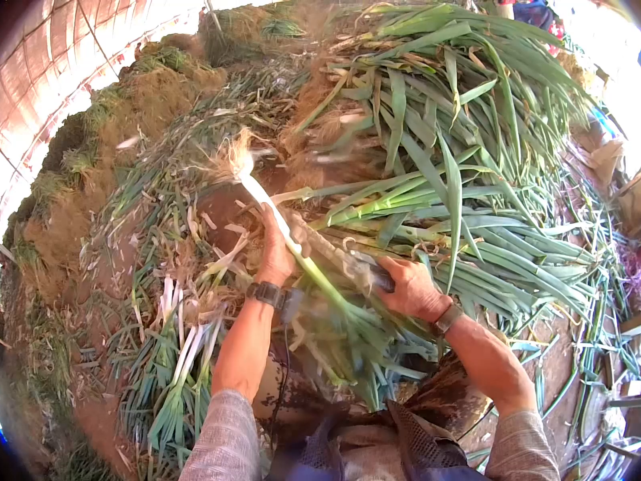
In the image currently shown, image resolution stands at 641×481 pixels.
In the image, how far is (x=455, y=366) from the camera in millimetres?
370

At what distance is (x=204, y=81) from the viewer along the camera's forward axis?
1.871 metres

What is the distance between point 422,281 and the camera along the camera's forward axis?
0.397 metres

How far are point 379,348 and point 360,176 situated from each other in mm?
542

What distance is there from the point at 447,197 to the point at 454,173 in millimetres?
57

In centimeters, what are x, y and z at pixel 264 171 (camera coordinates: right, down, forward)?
(-30.5, -37.7, 129.1)

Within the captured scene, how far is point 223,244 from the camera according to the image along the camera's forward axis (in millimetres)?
1160

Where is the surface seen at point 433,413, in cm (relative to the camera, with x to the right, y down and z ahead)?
(21.8, 33.6, 35.4)

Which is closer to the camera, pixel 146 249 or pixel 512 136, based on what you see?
pixel 512 136

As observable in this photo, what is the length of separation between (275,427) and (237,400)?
0.184 m

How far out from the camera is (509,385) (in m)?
0.230

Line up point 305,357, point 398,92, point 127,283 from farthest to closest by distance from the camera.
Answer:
point 127,283, point 305,357, point 398,92

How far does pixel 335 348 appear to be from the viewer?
0.835 meters

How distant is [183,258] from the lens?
1052 mm

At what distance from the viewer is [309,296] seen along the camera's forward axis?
90.9 centimetres

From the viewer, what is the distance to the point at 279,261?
0.433m

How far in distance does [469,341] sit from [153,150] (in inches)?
96.26

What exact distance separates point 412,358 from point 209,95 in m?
2.581

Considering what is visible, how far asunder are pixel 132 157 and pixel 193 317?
62.77 inches

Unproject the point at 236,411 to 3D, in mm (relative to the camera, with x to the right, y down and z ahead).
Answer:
(-115, 229, 258)

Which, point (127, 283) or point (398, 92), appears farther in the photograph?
point (127, 283)

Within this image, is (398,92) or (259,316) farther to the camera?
(398,92)

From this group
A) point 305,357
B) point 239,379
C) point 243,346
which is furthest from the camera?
point 305,357
